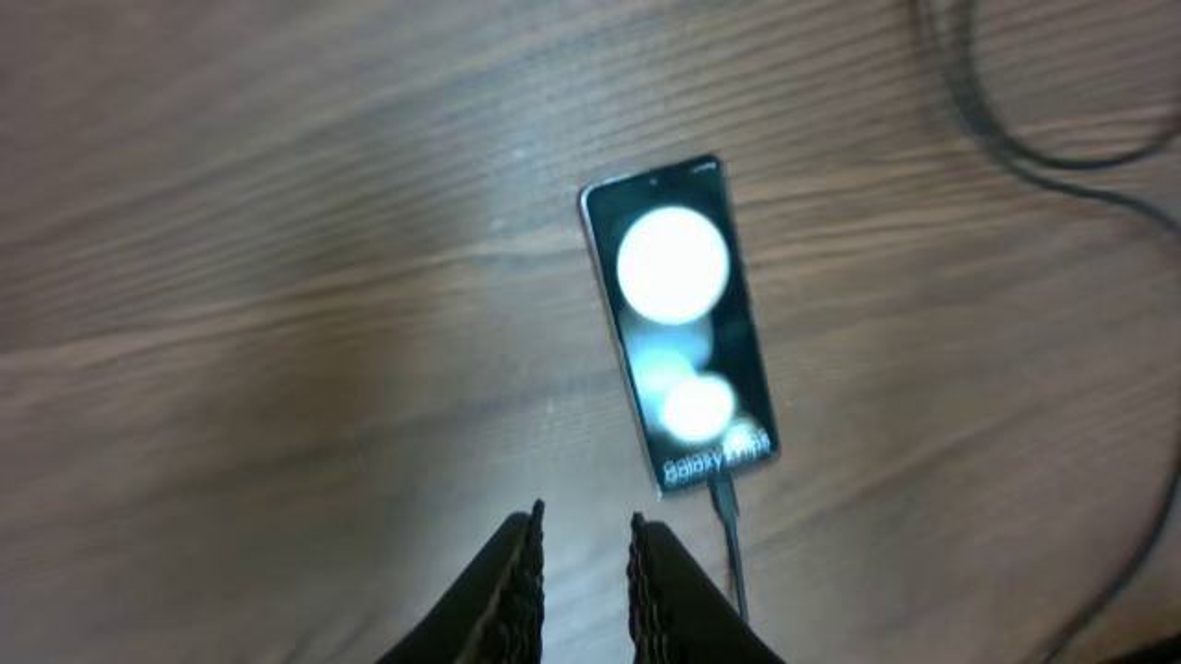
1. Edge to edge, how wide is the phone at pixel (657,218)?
~0.069 m.
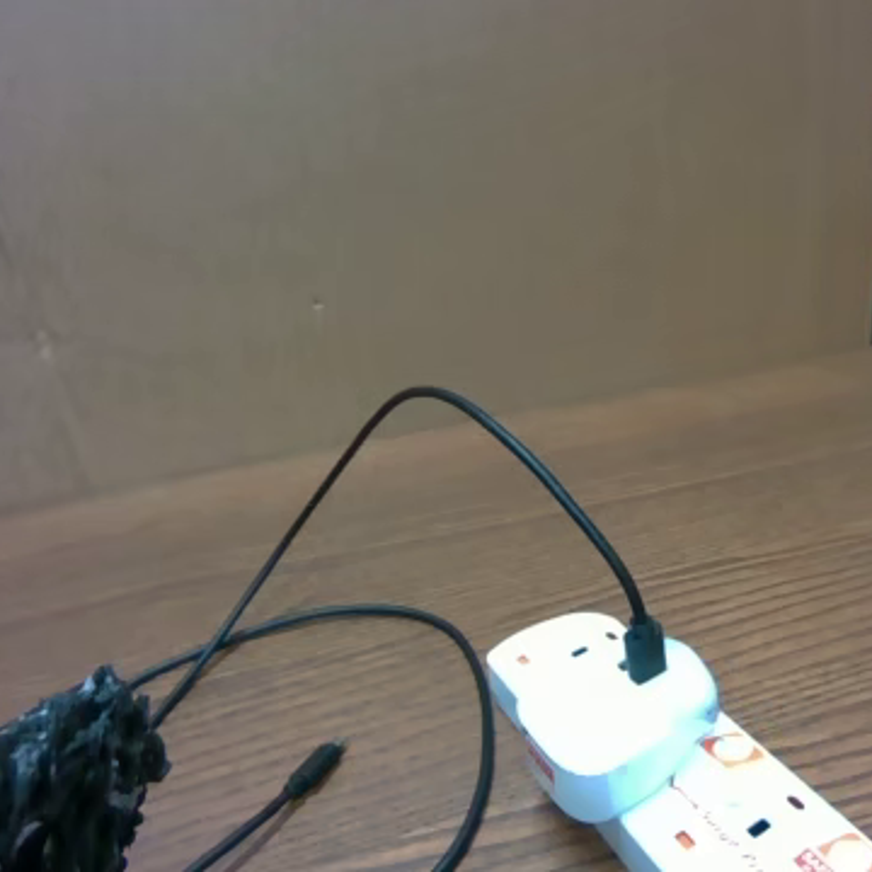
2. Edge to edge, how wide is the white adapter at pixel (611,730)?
~0.068 m.
